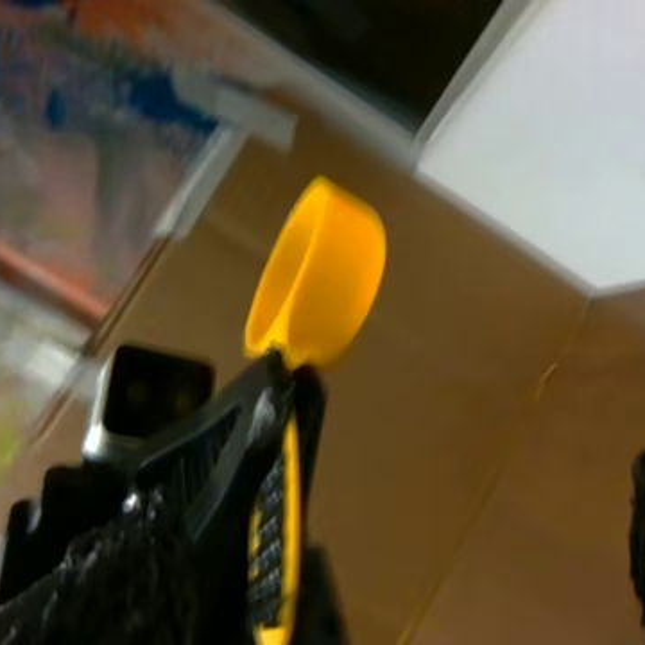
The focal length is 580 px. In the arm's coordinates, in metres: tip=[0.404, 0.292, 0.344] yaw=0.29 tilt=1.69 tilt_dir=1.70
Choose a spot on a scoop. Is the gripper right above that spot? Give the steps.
Scoop: pixel (316, 269)
Going straight down, the gripper lands: right of the picture
Offset right in the picture ≈ 0.012 m (measured parallel to the ground, though from here the point appears left of the landing spot)
Offset up in the picture ≈ 0.086 m
Picture right, in the arm's axes = (cos(yaw), sin(yaw)) = (cos(0.29), sin(0.29)) = (0.958, 0.286)
Picture up, in the arm's axes = (-sin(yaw), cos(yaw)) = (-0.286, 0.958)
Move = offset right × picture right + offset up × picture up = 0.012 × (0.958, 0.286) + 0.086 × (-0.286, 0.958) = (-0.013, 0.086) m
Target = tip + move = (0.404, 0.292) + (-0.013, 0.086) = (0.391, 0.378) m
Length of the move = √((-0.013)² + 0.086²) = 0.087 m
Lined up (within 0.02 m)? 0.087 ≥ 0.02, so no
